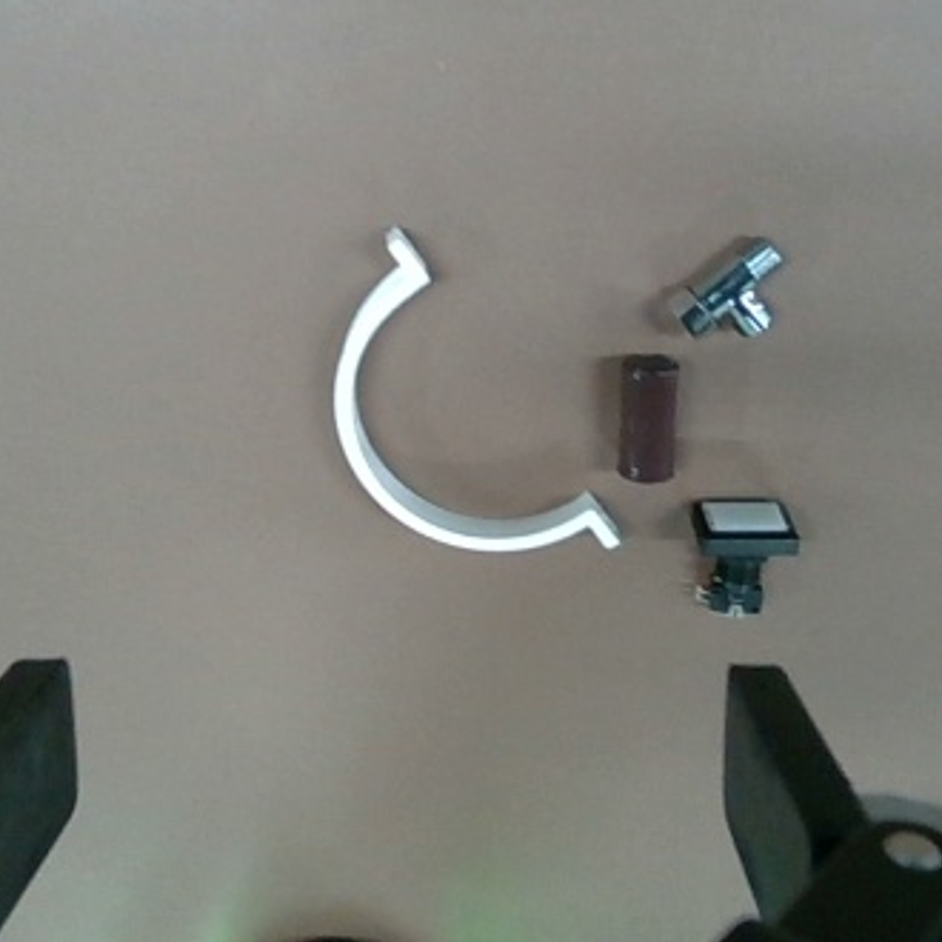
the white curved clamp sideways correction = Right 1 cm
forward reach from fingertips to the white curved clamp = 41 cm
